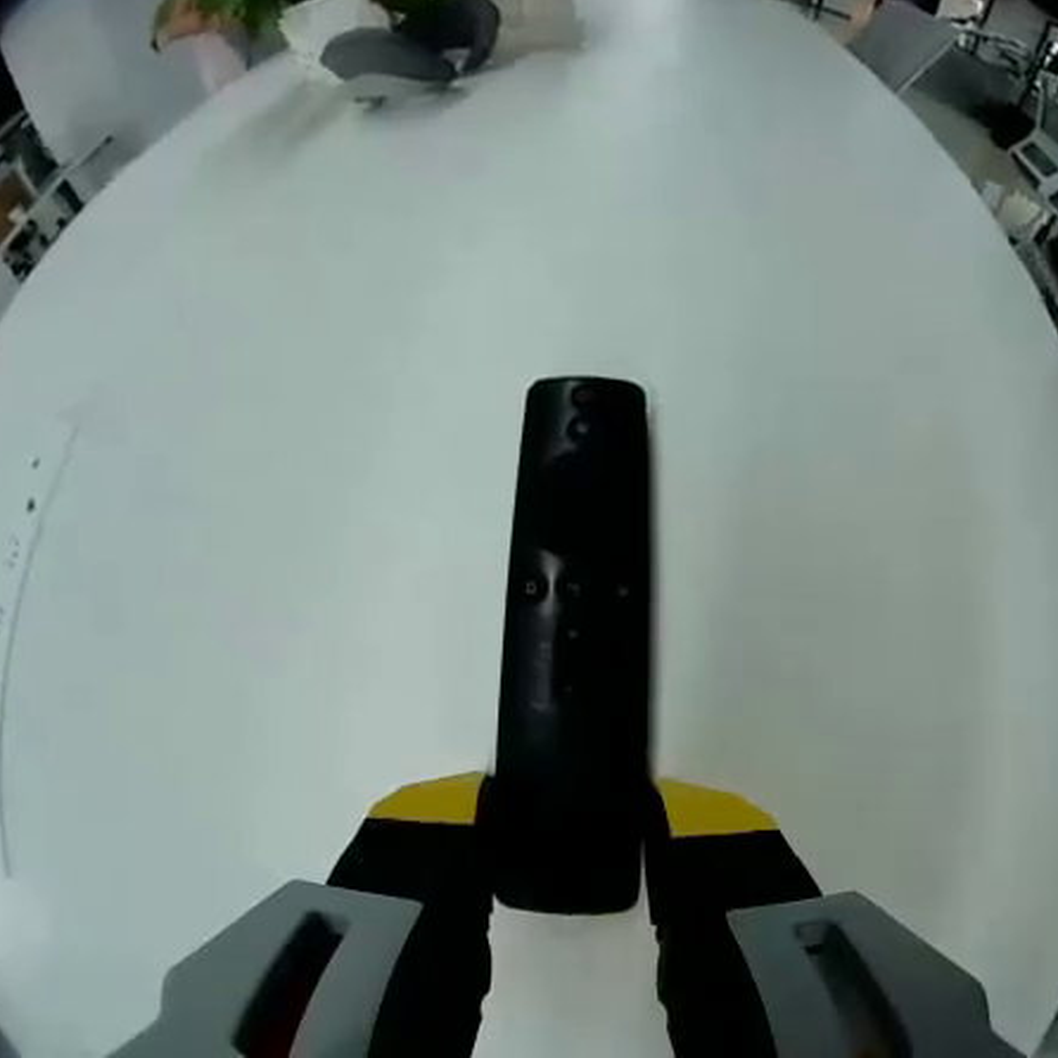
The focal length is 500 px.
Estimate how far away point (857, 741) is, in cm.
12.8
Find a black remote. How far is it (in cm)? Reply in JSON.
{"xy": [570, 784], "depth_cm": 10.5}
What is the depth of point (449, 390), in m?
0.172
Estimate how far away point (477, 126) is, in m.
0.251
